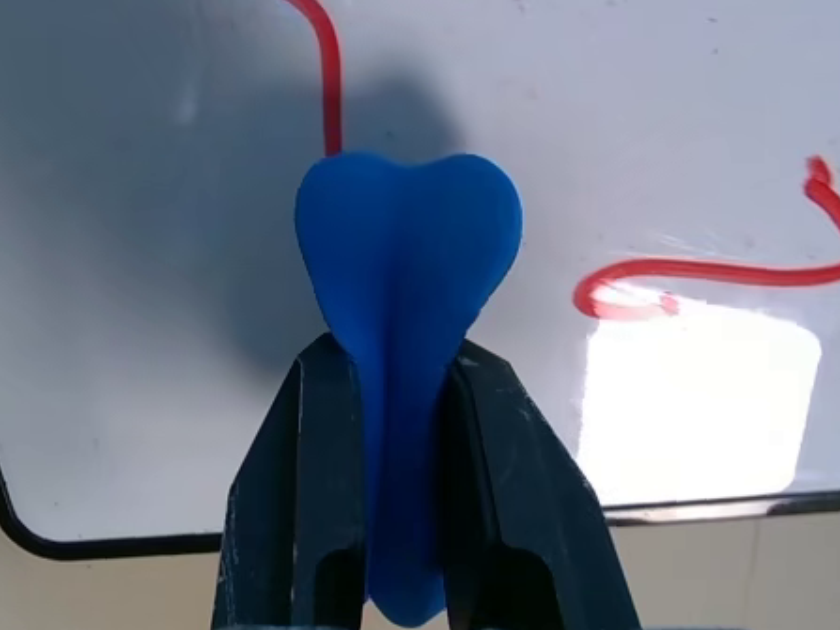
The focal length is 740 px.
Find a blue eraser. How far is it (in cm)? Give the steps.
Pixel: (406, 234)
Edges: (409, 164), (409, 625)
Apparent span = 625 - 164 = 461 px
Real span ~ 7.0 cm
Depth = focal length * real span / apparent span = 740 * 7.0 / 461 = 11.2 cm
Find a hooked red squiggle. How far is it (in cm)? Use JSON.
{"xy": [741, 269], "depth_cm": 14.6}
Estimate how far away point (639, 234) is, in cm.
14.3
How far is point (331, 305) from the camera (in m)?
0.109
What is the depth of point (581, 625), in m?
0.073
